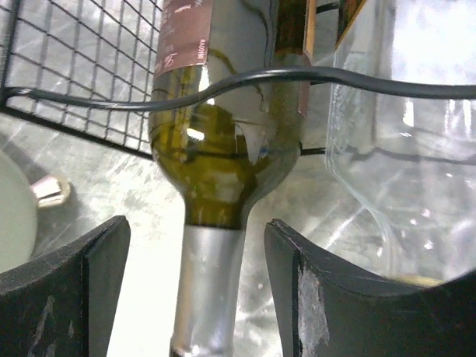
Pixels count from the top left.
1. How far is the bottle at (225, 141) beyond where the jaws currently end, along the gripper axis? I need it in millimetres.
21 mm
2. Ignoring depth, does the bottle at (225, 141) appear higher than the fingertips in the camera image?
yes
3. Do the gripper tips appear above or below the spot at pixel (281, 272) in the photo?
above
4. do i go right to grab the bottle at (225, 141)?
yes
